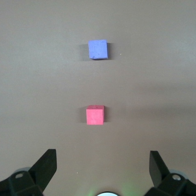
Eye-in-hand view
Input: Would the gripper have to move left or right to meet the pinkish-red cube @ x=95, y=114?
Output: left
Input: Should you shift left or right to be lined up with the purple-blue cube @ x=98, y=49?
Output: left
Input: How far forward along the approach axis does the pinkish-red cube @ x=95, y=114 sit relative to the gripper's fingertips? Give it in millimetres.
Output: 411 mm
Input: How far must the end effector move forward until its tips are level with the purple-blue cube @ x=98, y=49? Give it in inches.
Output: 15.2 in
